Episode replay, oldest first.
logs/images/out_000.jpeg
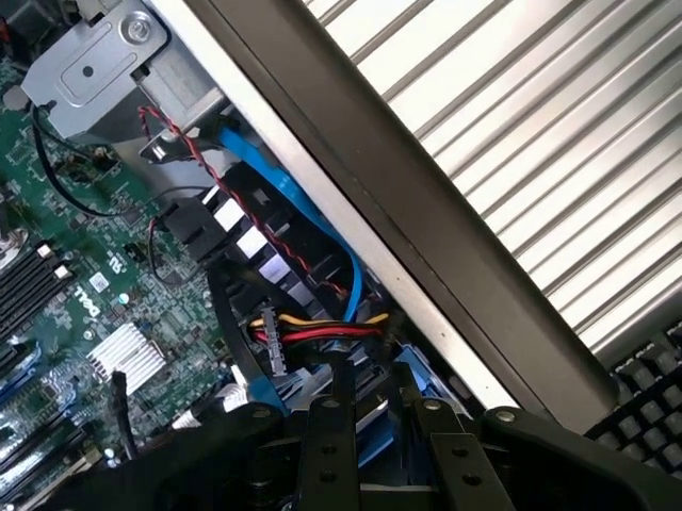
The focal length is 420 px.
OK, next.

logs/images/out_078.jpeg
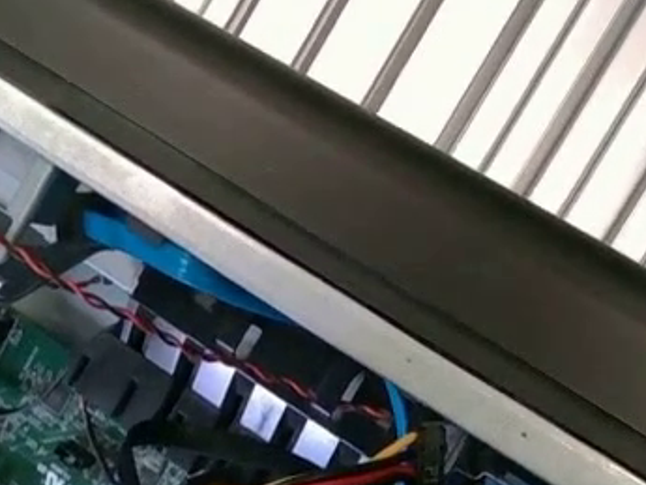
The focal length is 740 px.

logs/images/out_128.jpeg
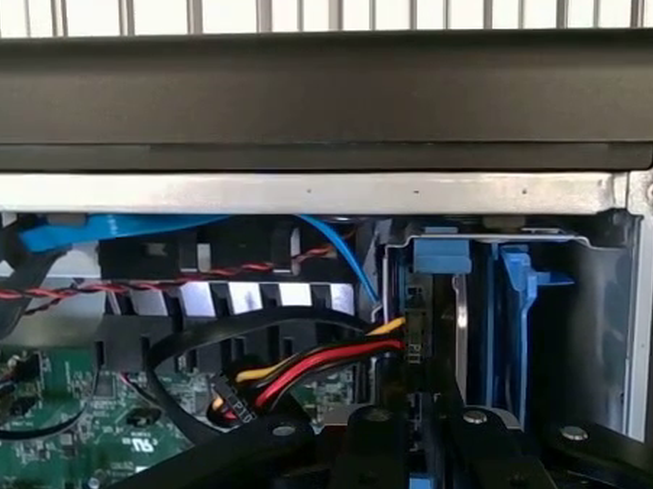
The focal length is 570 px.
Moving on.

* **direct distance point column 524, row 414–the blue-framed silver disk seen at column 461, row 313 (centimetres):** 6
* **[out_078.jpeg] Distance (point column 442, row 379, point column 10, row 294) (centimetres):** 12
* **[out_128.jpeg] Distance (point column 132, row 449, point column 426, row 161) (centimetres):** 28
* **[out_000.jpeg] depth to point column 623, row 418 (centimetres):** 31
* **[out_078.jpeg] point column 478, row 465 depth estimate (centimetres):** 16
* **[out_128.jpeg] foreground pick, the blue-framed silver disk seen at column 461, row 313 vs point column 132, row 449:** blue-framed silver disk seen at column 461, row 313
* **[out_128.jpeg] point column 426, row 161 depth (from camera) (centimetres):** 15
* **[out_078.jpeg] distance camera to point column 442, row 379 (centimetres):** 15
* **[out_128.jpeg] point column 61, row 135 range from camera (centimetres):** 16
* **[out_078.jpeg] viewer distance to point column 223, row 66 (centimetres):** 18
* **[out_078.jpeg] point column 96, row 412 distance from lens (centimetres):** 34
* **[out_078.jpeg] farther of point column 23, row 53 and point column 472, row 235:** point column 23, row 53
